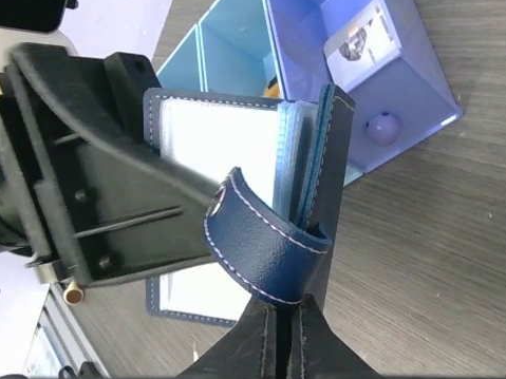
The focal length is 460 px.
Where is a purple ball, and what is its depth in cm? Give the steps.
Pixel: (385, 126)
Endpoints: (372, 141), (396, 117)
Size in pixels = √((396 - 372)² + (141 - 117)²) = 34 px
Physical size ≈ 1.9 cm
Distance from the camera = focal length × physical size / size in pixels = 460 × 1.9 / 34 = 25.7 cm
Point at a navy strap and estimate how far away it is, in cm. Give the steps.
Pixel: (266, 252)
Endpoints: (211, 206), (309, 279)
Size in pixels = √((309 - 211)² + (279 - 206)²) = 122 px
Physical size ≈ 3.3 cm
Distance from the camera = focal length × physical size / size in pixels = 460 × 3.3 / 122 = 12.4 cm
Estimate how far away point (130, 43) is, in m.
0.635
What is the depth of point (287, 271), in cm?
11.5
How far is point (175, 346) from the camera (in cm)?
44.2
